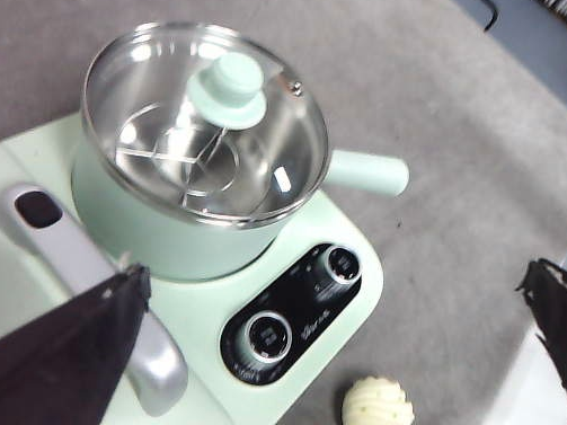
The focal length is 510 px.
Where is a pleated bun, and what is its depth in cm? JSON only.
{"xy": [378, 401], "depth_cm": 38.9}
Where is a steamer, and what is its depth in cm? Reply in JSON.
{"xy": [202, 149], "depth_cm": 35.6}
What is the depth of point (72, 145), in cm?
36.6
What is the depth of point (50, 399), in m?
0.088
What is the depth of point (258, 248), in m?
0.357
